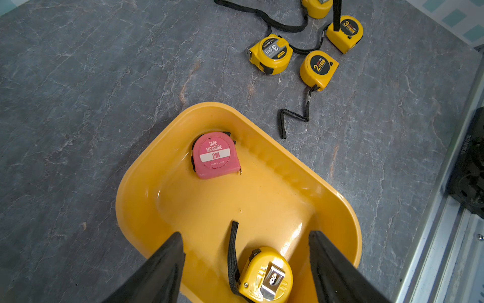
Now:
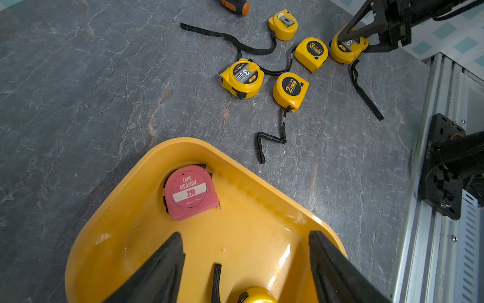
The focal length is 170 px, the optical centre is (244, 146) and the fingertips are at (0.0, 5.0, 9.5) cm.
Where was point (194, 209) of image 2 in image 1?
[218, 170]
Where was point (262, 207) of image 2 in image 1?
[280, 178]
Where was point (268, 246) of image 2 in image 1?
[283, 213]
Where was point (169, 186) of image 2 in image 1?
[197, 147]
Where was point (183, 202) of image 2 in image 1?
[208, 163]
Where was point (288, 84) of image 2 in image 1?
[317, 63]
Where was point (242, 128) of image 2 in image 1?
[266, 104]
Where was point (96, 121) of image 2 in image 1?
[137, 85]
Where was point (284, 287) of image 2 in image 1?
[294, 252]
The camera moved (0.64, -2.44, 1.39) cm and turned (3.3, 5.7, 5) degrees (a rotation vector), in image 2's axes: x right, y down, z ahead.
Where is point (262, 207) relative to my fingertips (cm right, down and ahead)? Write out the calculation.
Same point in image 1: (280, 178)
Lens distortion: small, but non-square pixels can throw off triangulation
Depth by eye ≈ 23.5 cm
Right of the camera ≈ 2.6 cm
Down from the camera ≈ 7.9 cm
Offset = (right, down, depth) − fingertips = (2.6, 7.9, 23.5) − (0.0, 5.0, 9.5) = (2.6, 2.9, 14.0) cm
Between the fingers? no
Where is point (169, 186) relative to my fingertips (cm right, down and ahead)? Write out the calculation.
Same point in image 1: (197, 147)
Lens distortion: small, but non-square pixels can throw off triangulation
Depth by eye ≈ 20.6 cm
Right of the camera ≈ -9.1 cm
Down from the camera ≈ 4.5 cm
Offset = (right, down, depth) − fingertips = (-9.1, 4.5, 20.6) − (0.0, 5.0, 9.5) = (-9.1, -0.5, 11.1) cm
Between the fingers? no
